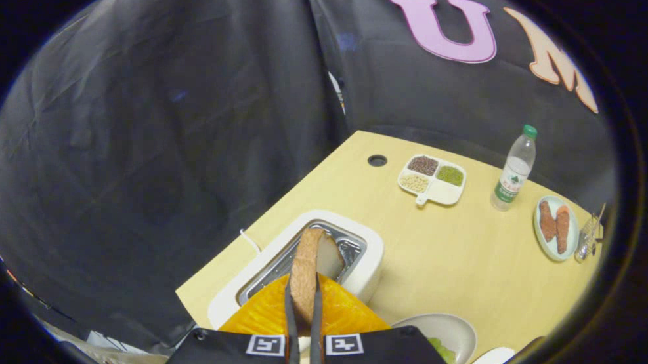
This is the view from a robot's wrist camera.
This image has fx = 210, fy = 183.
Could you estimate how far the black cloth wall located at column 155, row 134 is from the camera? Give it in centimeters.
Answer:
44.3 centimeters.
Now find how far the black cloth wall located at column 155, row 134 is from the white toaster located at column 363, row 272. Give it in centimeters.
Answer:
It's about 61.2 centimeters.
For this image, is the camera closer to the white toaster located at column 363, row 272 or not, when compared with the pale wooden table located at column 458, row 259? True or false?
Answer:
True.
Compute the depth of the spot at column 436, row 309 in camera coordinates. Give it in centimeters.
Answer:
25.7 centimeters, roughly.
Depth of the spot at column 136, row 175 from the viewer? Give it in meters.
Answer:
It's roughly 0.435 meters from the lens.
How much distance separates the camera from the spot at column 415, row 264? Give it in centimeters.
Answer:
Somewhere near 33.3 centimeters.
